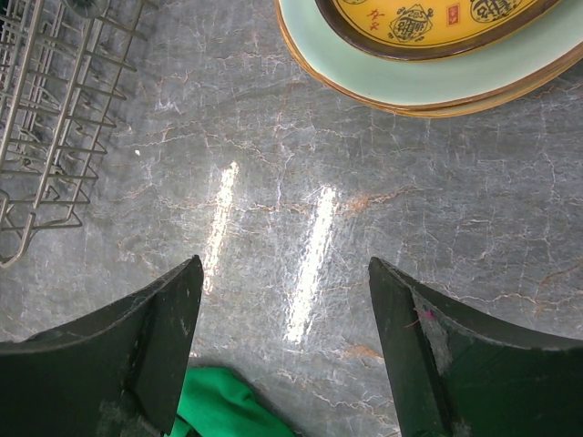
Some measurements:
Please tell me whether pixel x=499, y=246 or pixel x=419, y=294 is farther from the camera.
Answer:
pixel x=499, y=246
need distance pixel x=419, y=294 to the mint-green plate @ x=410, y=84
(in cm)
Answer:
12.7
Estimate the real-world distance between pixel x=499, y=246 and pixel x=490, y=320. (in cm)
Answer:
13.3
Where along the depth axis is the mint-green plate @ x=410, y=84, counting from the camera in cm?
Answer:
18.6
